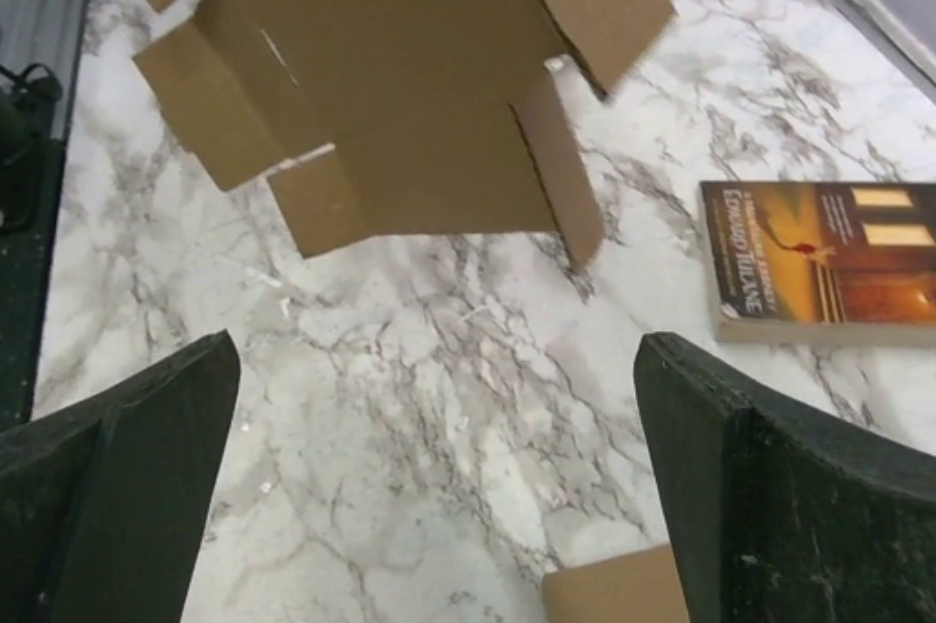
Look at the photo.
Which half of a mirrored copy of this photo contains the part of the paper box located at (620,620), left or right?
left
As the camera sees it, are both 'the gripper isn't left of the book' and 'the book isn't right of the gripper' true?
no
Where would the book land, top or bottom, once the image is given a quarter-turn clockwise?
bottom
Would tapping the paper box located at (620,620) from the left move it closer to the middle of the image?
no
